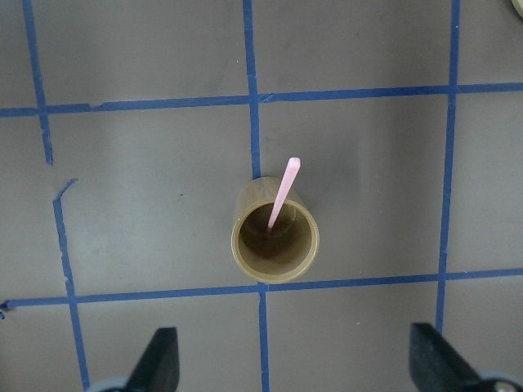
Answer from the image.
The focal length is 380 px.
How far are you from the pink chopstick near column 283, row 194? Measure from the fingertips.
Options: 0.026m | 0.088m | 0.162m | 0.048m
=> 0.162m
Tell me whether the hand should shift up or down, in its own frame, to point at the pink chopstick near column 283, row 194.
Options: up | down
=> up
